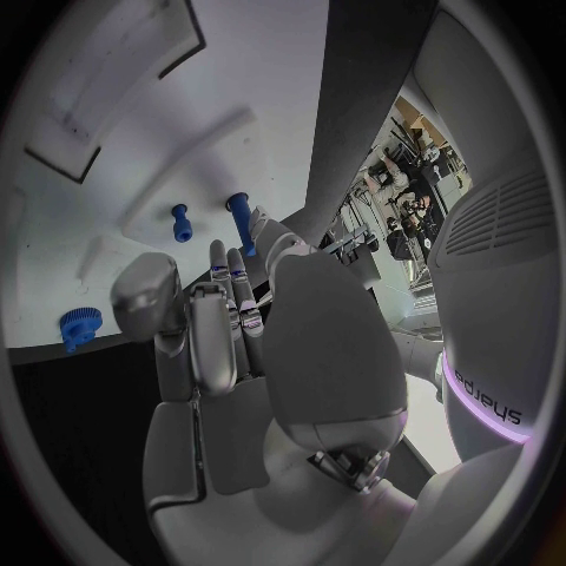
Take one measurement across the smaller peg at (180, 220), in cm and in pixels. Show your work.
True size ~ 2.2 cm
Edges: (177, 205), (185, 241)
Apparent size = sqrt((185 - 177)**2 + (241 - 205)**2) = 37 px
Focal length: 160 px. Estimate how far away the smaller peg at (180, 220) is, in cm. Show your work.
Distance = focal length * true size / apparent size = 160 * 2.2 / 37 = 9.5 cm
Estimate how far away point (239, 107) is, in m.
0.066
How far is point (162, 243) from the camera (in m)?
0.116
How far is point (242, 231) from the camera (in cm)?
11.6
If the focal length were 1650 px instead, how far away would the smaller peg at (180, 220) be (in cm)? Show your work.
Distance = focal length * true size / apparent size = 1650 * 2.2 / 37 = 98.1 cm
